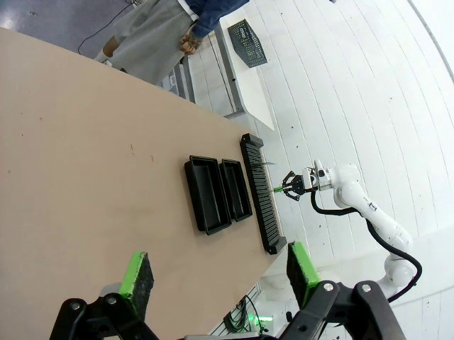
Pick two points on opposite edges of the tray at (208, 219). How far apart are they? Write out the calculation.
Actual size ≈ 18.7 cm
Opposite edges: (199, 157), (216, 231)
Apparent size = √((216 - 199)² + (231 - 157)²) = 76 px
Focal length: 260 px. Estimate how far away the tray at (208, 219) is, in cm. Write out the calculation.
Depth = focal length × actual size / apparent size = 260 × 18.7 / 76 = 64.0 cm
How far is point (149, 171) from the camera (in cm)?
48.5
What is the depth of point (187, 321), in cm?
45.0
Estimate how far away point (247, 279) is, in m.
0.743
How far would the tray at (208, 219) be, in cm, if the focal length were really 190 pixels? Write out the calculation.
Depth = focal length × actual size / apparent size = 190 × 18.7 / 76 = 46.8 cm
